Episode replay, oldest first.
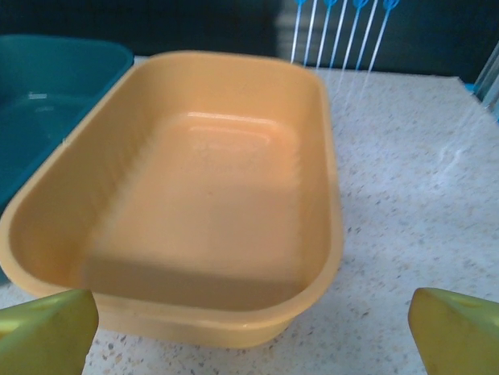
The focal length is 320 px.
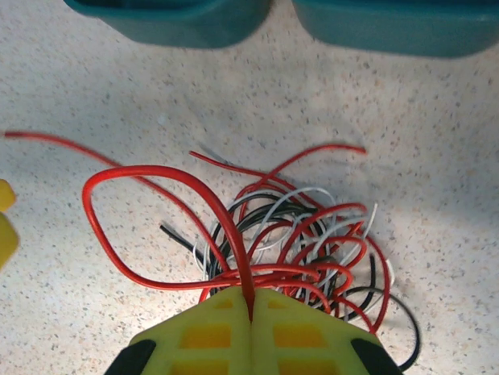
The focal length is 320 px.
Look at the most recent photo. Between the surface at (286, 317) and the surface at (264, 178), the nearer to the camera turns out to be the surface at (286, 317).
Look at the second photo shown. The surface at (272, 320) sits 2.8 in from the camera.
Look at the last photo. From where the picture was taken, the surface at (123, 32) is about 10.0 in away.
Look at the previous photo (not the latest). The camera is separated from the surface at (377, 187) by 10.6 in.
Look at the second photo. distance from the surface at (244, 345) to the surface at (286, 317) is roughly 0.6 in
